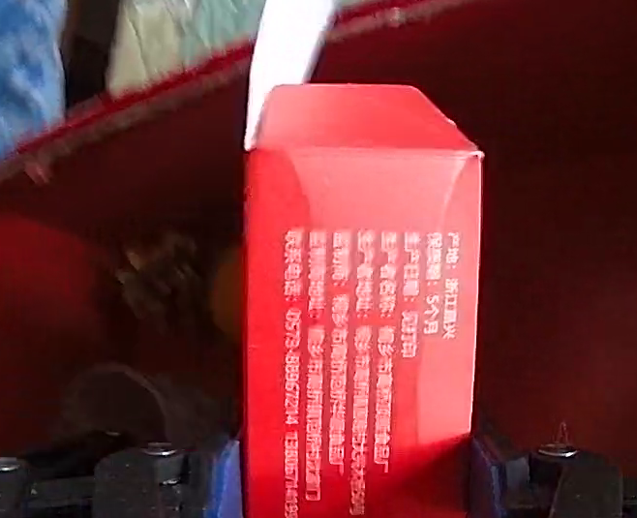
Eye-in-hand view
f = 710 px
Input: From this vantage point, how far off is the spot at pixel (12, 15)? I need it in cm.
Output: 61.7 centimetres
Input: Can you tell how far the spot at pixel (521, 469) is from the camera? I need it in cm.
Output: 9.6 centimetres
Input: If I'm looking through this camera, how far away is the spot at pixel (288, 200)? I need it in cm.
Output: 10.6 centimetres
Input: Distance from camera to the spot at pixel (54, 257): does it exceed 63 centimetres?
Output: no
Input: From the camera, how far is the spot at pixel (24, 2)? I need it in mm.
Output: 615 millimetres
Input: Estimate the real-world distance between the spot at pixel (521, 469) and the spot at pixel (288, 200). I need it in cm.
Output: 5.2 centimetres
